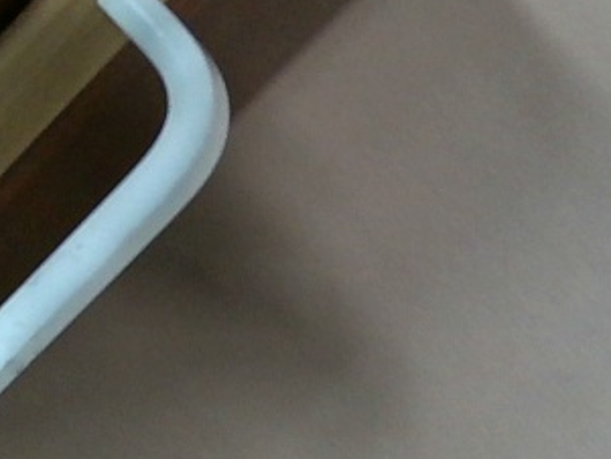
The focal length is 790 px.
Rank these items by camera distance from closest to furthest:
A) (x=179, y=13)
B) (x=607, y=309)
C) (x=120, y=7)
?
1. (x=120, y=7)
2. (x=179, y=13)
3. (x=607, y=309)

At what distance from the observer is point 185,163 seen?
0.373 feet

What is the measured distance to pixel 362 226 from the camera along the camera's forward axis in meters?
0.268

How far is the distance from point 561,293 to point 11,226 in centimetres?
17.0

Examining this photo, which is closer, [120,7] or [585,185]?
[120,7]

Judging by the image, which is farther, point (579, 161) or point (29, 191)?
point (579, 161)

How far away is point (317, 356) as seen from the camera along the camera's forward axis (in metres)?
0.267

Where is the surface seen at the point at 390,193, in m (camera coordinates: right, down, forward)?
(0.028, -0.012, 0.267)

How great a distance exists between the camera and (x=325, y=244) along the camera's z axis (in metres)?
0.269

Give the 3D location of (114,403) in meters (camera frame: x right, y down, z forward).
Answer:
(-0.068, 0.061, 0.276)

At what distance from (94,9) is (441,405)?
17.9 centimetres

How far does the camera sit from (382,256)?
0.266 meters

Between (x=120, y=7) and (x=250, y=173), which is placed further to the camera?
(x=250, y=173)

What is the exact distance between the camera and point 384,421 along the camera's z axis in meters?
0.263

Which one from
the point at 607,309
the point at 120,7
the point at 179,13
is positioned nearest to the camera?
the point at 120,7

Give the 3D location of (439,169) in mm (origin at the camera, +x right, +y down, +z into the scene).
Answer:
(44, -20, 265)

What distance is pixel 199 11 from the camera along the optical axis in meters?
0.189

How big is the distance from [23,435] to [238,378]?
0.083m

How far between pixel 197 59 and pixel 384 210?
0.155 meters

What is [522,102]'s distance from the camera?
263mm

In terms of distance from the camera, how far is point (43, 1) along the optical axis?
0.413 feet

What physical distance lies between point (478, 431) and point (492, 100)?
10.8 centimetres
